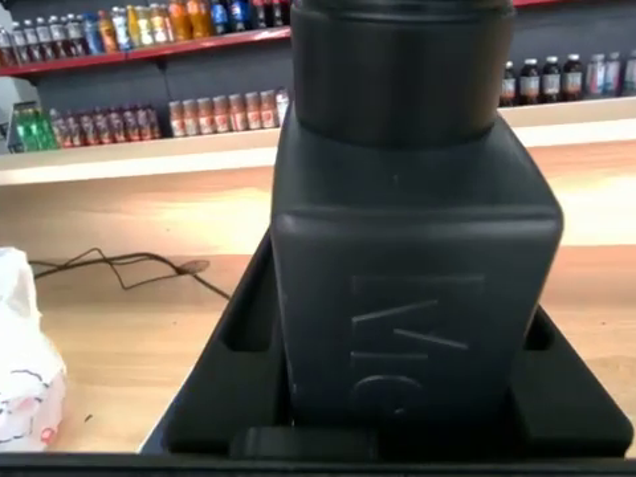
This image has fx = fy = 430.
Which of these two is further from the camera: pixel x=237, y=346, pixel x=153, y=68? pixel x=153, y=68
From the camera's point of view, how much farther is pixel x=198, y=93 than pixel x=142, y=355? approximately 169.6 cm
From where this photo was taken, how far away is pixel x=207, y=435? approximately 6.6 cm
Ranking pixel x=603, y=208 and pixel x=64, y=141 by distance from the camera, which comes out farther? pixel x=64, y=141
